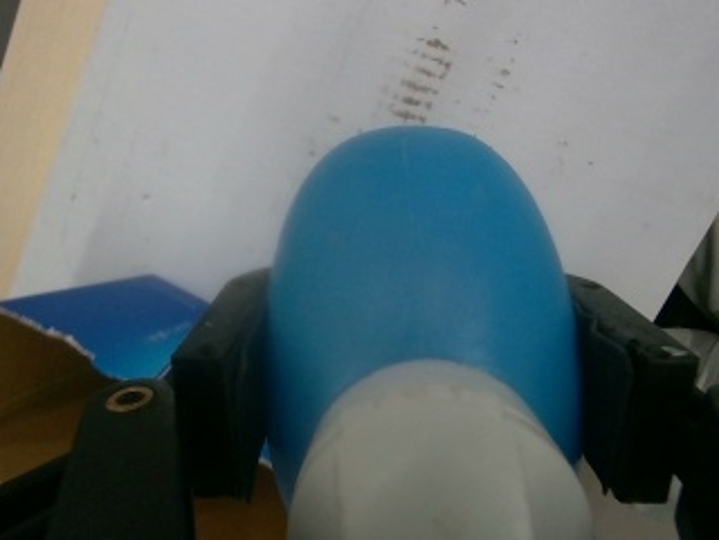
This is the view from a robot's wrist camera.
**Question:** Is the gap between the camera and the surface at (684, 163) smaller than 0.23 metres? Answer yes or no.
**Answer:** No

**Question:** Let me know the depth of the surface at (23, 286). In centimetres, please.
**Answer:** About 44.8 centimetres.

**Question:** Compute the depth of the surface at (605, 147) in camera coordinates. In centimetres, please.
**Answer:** Approximately 35.6 centimetres.

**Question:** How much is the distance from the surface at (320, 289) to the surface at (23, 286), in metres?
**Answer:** Straight line: 0.472 metres.

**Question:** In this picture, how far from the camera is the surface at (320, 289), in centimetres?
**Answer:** Estimated at 8.5 centimetres.

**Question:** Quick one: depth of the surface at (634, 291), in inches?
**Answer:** Roughly 14.4 inches.

